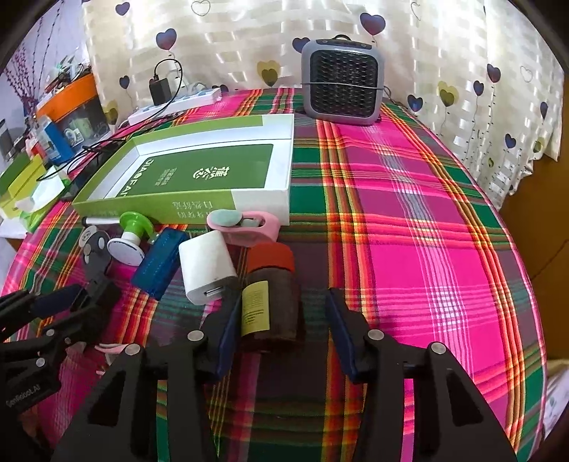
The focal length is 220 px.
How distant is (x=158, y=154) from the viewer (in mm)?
258

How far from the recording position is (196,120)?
33.8cm

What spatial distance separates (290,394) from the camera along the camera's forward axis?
9.2 centimetres

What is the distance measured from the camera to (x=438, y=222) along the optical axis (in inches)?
6.22

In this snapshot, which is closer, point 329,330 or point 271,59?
point 329,330

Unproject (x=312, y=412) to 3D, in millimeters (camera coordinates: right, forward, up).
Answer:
(15, 85, -89)

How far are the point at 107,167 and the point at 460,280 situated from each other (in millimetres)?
390

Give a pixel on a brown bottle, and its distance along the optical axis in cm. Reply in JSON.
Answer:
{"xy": [272, 295], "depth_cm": 10.2}

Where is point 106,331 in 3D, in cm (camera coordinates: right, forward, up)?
(-12.9, 11.0, -6.8)

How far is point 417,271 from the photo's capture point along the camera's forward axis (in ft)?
0.431

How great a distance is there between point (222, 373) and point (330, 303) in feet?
0.201

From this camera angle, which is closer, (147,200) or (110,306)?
(110,306)

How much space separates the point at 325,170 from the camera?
0.206 m

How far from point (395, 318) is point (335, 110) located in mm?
276

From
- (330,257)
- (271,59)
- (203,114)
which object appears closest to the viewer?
(330,257)

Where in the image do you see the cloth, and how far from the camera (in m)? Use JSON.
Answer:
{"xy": [409, 213], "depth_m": 0.166}

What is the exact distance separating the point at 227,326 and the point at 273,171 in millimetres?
159

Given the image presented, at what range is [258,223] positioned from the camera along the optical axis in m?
0.142

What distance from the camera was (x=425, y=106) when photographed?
0.410 m
